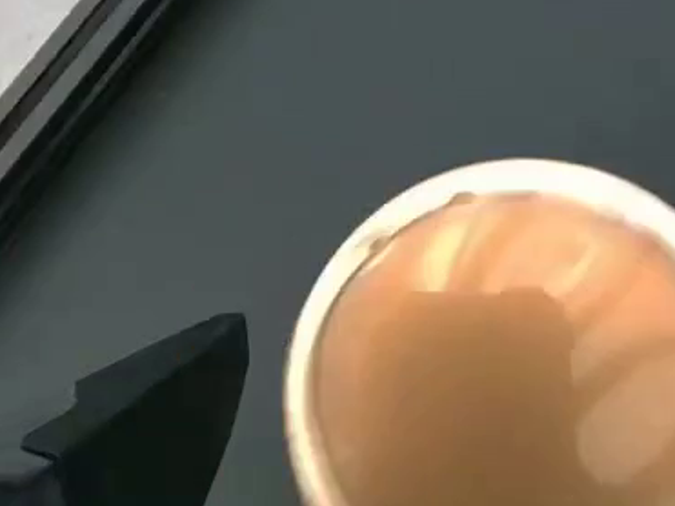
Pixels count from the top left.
Operator: How far into the scene is the spot at pixel (392, 252), counting from the camera?
A: 32 mm
B: 125 mm
C: 79 mm
D: 50 mm
Robot: C
Operator: How far into the scene is the spot at pixel (6, 381), counting from the camera?
A: 195 mm
B: 420 mm
C: 286 mm
Robot: A
Operator: How far into the scene is the tan-lidded jar @ (530, 370), counting from the camera?
A: 128 mm
B: 75 mm
Robot: B
Operator: How far into the scene is the spot at pixel (543, 224), counting from the camera?
A: 74 mm
B: 40 mm
Robot: A
Operator: How far into the scene is the spot at pixel (404, 235), counting from the camera?
A: 136 mm
B: 404 mm
C: 79 mm
D: 234 mm
Robot: C
